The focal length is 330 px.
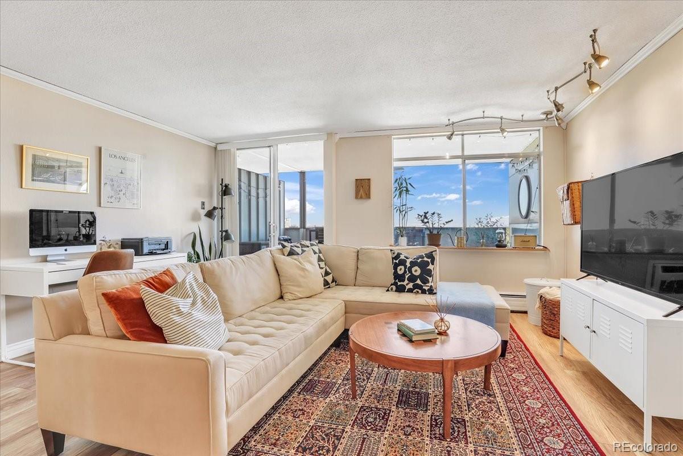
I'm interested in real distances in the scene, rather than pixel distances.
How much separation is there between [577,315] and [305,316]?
2016 mm

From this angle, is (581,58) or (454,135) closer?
(581,58)

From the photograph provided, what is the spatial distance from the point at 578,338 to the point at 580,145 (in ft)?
8.27

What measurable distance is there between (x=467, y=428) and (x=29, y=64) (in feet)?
14.0

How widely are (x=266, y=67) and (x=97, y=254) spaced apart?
2095 mm

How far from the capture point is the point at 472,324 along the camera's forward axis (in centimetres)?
236

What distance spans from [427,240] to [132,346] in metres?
4.08

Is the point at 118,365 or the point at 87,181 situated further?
the point at 87,181

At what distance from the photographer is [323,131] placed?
16.6 ft

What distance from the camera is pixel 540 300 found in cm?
349

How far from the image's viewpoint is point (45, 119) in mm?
3230

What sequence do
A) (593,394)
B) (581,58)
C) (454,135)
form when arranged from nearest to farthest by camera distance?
(593,394) → (581,58) → (454,135)

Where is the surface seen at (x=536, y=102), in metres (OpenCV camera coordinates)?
(2.20, -1.42, 3.77)

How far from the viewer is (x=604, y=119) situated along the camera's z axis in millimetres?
3318

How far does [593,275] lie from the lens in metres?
2.61

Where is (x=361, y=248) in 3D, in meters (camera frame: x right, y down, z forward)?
(0.23, 0.24, 3.78)

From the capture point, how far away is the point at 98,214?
12.2 ft

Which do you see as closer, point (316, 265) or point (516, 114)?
point (316, 265)

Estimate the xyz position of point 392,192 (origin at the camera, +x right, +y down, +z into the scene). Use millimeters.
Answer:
(768, -536, 5035)

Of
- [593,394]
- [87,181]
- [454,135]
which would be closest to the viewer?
[593,394]

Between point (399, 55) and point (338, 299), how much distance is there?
214cm

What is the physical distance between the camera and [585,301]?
2348 mm

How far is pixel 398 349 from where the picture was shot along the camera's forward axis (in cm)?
189
